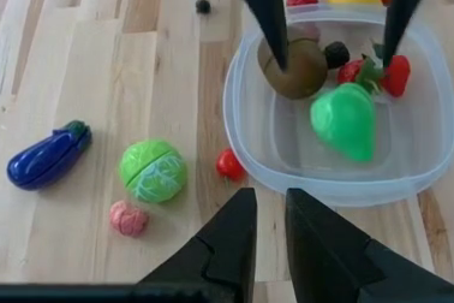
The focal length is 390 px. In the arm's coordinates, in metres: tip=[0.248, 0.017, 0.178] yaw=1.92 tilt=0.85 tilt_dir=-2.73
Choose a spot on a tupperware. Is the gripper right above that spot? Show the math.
Tupperware: at (288, 160)
Spot straight below the gripper: (279, 296)
Offset right in the picture ≈ 0.014 m
Offset up in the picture ≈ 0.105 m
Picture right, in the arm's axes = (cos(yaw), sin(yaw)) = (cos(1.92), sin(1.92)) = (-0.342, 0.940)
Picture up, in the arm's axes = (-sin(yaw), cos(yaw)) = (-0.940, -0.342)
Move = offset right × picture right + offset up × picture up = 0.014 × (-0.342, 0.940) + 0.105 × (-0.940, -0.342) = (-0.103, -0.023) m
New position = tip + move = (0.248, 0.017) + (-0.103, -0.023) = (0.145, -0.006) m
Length of the move = √((-0.103)² + (-0.023)²) = 0.106 m
Lined up (within 0.02 m)? 0.106 ≥ 0.02, so no
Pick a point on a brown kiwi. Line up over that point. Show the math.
Brown kiwi: at (296, 82)
Spot straight below the gripper: (279, 296)
Offset right in the picture ≈ 0.023 m
Offset up in the picture ≈ 0.164 m
Picture right, in the arm's axes = (cos(yaw), sin(yaw)) = (cos(1.92), sin(1.92)) = (-0.342, 0.940)
Picture up, in the arm's axes = (-sin(yaw), cos(yaw)) = (-0.940, -0.342)
Move = offset right × picture right + offset up × picture up = 0.023 × (-0.342, 0.940) + 0.164 × (-0.940, -0.342) = (-0.162, -0.034) m
New position = tip + move = (0.248, 0.017) + (-0.162, -0.034) = (0.086, -0.017) m
Length of the move = √((-0.162)² + (-0.034)²) = 0.166 m
Lined up before the move (within 0.02 m)? 0.166 ≥ 0.02, so no
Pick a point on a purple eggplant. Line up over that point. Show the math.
Purple eggplant: at (45, 161)
Spot straight below the gripper: (279, 296)
Offset right in the picture ≈ -0.184 m
Offset up in the picture ≈ 0.101 m
Picture right, in the arm's axes = (cos(yaw), sin(yaw)) = (cos(1.92), sin(1.92)) = (-0.342, 0.940)
Picture up, in the arm's axes = (-sin(yaw), cos(yaw)) = (-0.940, -0.342)
Move = offset right × picture right + offset up × picture up = -0.184 × (-0.342, 0.940) + 0.101 × (-0.940, -0.342) = (-0.032, -0.208) m
New position = tip + move = (0.248, 0.017) + (-0.032, -0.208) = (0.216, -0.191) m
Length of the move = √((-0.032)² + (-0.208)²) = 0.210 m
Lined up before the move (within 0.02 m)? 0.210 ≥ 0.02, so no
